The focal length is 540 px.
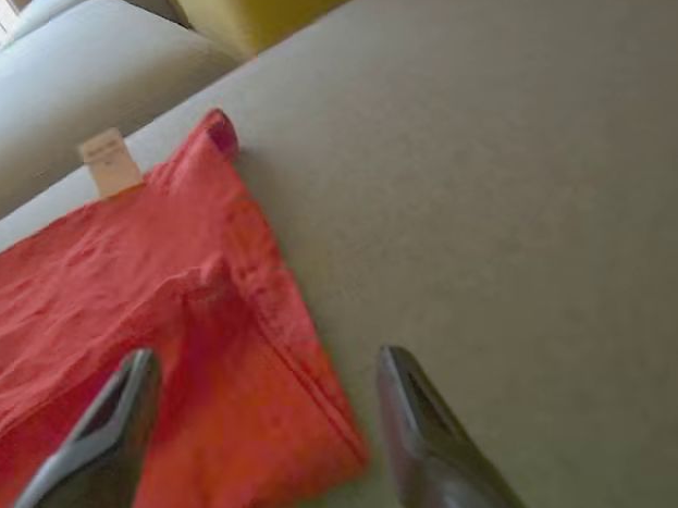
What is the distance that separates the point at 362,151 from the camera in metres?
0.27

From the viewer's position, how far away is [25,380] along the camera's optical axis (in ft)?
0.69

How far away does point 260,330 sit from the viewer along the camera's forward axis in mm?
182

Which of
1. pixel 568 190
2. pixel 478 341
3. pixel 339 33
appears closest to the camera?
pixel 478 341

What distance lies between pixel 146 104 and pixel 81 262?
1.463 ft

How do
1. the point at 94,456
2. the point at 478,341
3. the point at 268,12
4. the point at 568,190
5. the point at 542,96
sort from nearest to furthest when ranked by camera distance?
the point at 94,456 → the point at 478,341 → the point at 568,190 → the point at 542,96 → the point at 268,12

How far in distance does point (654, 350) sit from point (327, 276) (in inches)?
4.26

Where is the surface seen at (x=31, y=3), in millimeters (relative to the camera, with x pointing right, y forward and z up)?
(-1313, 2244, 1077)

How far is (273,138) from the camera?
0.31 m

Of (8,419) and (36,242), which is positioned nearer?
(8,419)

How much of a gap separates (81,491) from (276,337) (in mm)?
110

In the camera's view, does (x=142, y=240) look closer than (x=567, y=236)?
No

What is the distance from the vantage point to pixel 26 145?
0.65 metres

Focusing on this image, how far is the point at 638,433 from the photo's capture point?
0.14 meters

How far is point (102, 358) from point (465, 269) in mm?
132

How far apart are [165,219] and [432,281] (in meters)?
0.14

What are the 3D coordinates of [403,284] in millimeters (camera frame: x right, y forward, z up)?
(23, 199, -11)

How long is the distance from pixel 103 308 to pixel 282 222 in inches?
3.51

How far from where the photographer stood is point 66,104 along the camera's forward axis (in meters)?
0.70

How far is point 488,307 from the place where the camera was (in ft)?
0.60

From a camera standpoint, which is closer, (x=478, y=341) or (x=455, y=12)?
(x=478, y=341)

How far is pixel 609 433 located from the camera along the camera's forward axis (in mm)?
146

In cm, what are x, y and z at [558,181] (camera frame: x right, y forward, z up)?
(7.9, 21.3, 2.6)
